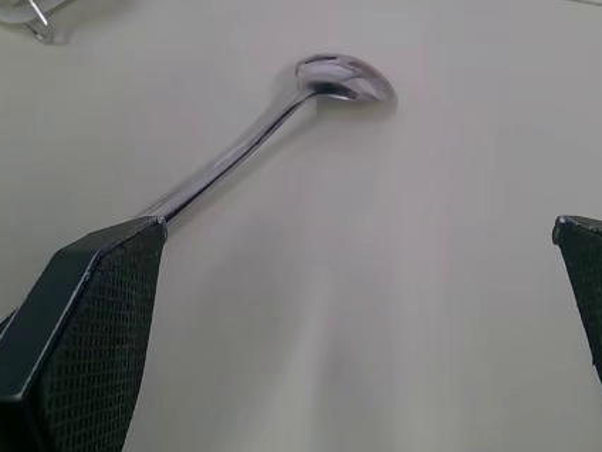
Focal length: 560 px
the spot at pixel [256, 128] depth: 21.5 centimetres
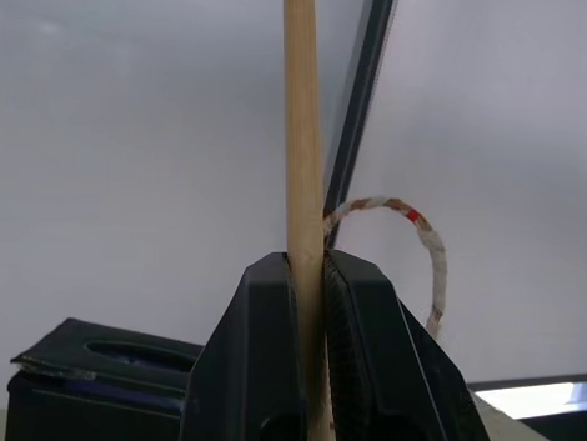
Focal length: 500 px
the spot at pixel [465, 0] depth: 85.1 centimetres
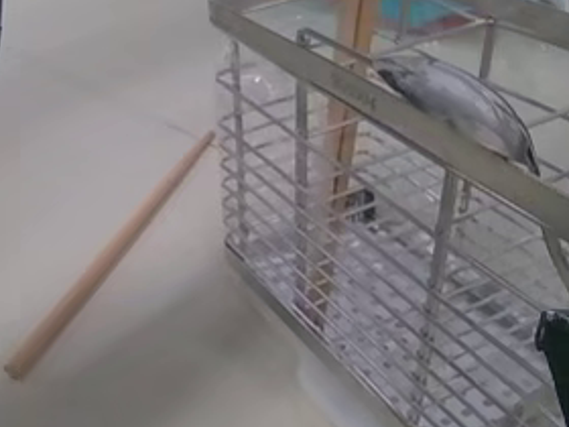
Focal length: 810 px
the spot at pixel [68, 273] depth: 38.6 centimetres
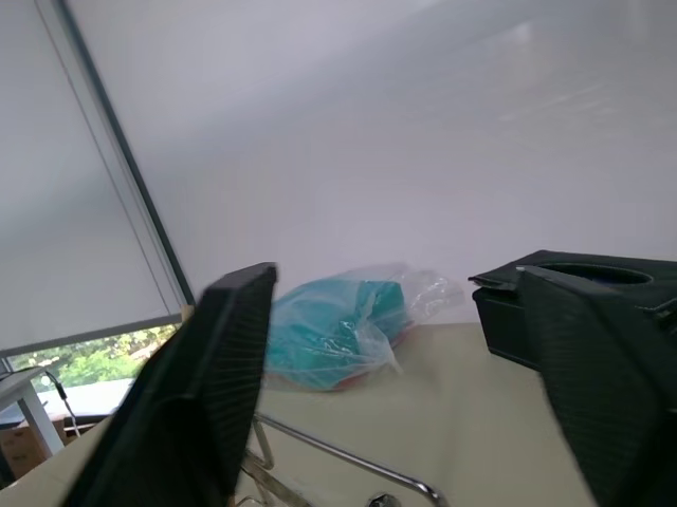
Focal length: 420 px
the spot at pixel [147, 156] depth: 89.3 centimetres
